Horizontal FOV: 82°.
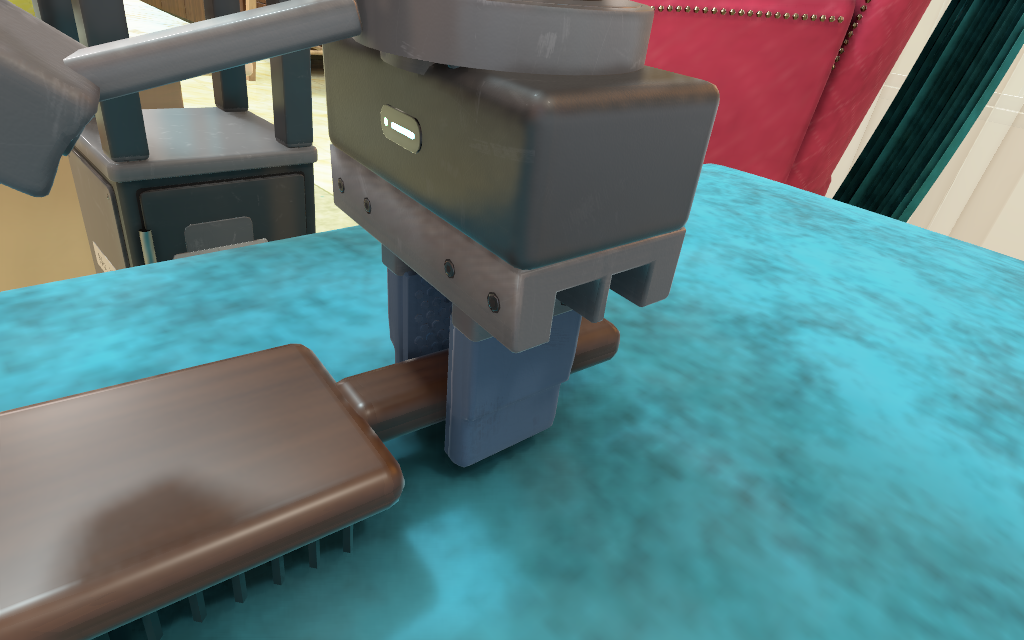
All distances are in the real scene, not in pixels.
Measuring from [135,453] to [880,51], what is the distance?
1340mm

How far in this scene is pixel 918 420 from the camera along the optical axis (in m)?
0.253

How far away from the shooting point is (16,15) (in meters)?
0.105

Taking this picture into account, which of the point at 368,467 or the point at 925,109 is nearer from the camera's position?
the point at 368,467

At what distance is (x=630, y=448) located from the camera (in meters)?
0.210

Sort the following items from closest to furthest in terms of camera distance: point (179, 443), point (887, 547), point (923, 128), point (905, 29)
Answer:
point (179, 443) < point (887, 547) < point (905, 29) < point (923, 128)

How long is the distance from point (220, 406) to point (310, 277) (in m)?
0.144

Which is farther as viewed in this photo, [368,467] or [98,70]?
[368,467]

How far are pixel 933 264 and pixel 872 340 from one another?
0.183 metres

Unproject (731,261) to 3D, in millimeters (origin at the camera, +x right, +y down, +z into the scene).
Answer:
(142, -38, 381)

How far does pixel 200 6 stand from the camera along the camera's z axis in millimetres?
3790

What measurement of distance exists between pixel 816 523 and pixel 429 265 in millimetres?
151

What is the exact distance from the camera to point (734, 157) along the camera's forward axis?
47.66 inches

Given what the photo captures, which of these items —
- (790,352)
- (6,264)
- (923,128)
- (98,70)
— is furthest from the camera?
(923,128)

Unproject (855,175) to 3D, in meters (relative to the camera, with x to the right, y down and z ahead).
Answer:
(1.057, -0.445, 1.815)

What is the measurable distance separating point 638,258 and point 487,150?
46 millimetres

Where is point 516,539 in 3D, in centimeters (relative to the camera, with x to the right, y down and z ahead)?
(0.1, 6.3, 16.9)

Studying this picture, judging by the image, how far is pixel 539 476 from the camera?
192mm

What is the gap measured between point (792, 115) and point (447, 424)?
47.66 inches

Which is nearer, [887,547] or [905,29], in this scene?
[887,547]

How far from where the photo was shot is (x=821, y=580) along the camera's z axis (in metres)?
0.173

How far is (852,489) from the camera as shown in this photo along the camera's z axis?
0.686 feet

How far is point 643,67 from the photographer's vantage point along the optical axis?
136 millimetres
